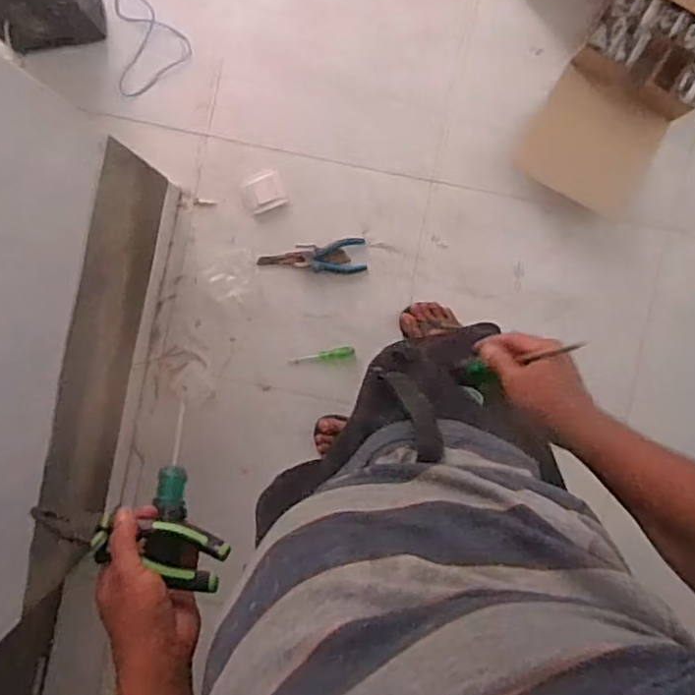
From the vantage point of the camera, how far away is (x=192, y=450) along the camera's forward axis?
1372 mm

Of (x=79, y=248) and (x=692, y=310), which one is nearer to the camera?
(x=79, y=248)

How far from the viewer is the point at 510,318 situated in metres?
1.368

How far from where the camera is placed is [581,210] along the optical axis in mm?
1408

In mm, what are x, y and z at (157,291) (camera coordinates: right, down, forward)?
(-412, -122, 1350)

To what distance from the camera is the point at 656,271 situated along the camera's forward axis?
4.562 feet

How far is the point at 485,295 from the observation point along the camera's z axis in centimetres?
137.0

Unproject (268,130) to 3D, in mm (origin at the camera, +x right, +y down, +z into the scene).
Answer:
(-173, -474, 1366)

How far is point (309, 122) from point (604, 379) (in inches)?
33.25

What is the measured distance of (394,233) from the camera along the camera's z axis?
4.429 ft

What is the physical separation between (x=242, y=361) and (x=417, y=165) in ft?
1.859

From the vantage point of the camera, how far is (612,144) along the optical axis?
4.424ft

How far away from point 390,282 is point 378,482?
0.926 meters

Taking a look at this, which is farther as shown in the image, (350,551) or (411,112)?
(411,112)

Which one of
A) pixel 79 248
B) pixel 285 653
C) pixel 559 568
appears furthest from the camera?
pixel 79 248

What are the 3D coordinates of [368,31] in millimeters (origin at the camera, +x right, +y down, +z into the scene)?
(43, -681, 1361)

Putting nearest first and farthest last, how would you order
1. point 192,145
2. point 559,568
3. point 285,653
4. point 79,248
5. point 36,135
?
point 285,653, point 559,568, point 36,135, point 79,248, point 192,145

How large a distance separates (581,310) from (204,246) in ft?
2.733

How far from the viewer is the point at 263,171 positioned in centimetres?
131.8

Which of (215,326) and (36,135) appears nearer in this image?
(36,135)

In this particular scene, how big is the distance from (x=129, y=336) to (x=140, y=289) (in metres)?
0.094

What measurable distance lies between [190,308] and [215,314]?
0.180 ft

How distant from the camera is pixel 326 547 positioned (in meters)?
0.392
